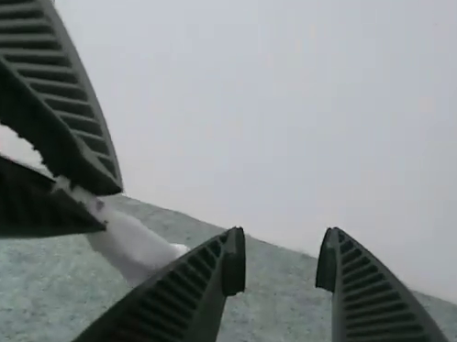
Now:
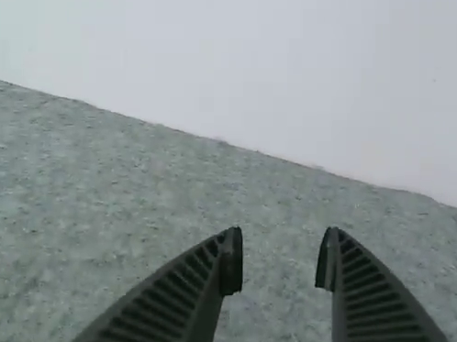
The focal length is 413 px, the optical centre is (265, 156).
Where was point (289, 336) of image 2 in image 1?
out of view
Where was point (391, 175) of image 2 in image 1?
out of view
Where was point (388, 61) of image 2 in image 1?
out of view
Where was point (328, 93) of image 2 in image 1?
[413, 212]
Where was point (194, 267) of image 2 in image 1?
on the gripper
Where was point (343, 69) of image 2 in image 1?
[427, 191]
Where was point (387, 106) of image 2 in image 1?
out of view
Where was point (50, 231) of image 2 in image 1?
hidden
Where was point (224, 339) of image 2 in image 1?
out of view
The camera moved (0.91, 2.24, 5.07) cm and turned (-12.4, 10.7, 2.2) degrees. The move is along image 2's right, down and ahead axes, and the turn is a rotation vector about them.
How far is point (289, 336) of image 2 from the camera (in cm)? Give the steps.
Match in image 1: out of view, so can't triangulate
Depth by eye ≈ 27.8 cm
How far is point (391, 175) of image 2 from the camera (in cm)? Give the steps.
Match in image 1: out of view, so can't triangulate
Depth by eye ≈ 48.6 cm
